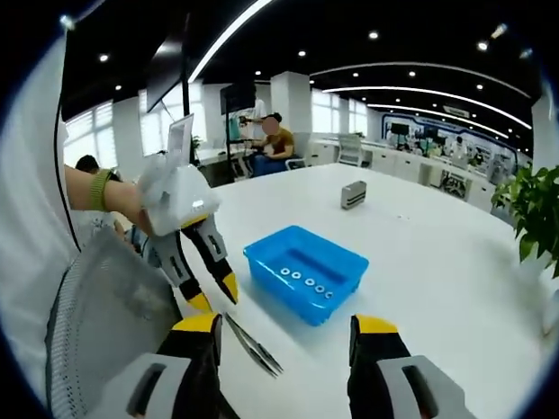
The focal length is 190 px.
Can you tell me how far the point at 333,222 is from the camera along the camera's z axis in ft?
1.560

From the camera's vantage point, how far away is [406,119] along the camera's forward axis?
4864 millimetres

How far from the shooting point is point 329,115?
515.7 centimetres

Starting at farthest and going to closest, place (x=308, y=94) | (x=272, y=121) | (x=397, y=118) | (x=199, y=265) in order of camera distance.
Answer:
(x=397, y=118) > (x=308, y=94) > (x=272, y=121) > (x=199, y=265)

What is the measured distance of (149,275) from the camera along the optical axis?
256 mm

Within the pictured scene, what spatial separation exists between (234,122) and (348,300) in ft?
6.530

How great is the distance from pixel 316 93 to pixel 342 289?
5.712 m

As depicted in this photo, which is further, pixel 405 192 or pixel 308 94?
pixel 308 94

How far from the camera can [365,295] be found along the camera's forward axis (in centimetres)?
25.3

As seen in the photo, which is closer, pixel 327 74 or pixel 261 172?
pixel 261 172

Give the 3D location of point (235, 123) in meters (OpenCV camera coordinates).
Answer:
(-0.465, -0.912, 1.830)

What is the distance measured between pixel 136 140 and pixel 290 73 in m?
3.428

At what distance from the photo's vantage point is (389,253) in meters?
0.344

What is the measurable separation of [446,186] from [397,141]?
178.6 cm

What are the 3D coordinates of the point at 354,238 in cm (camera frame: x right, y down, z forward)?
(16.8, 6.4, 40.2)

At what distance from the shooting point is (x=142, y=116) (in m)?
2.855

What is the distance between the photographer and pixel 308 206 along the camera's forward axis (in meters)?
0.580

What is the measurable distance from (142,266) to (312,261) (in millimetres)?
303

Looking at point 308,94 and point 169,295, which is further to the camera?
point 308,94

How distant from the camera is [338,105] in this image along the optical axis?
5.191 metres

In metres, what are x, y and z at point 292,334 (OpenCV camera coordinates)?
(0.015, 0.158, 0.205)

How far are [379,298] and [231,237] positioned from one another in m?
0.332

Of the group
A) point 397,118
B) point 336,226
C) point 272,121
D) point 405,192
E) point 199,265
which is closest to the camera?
point 199,265
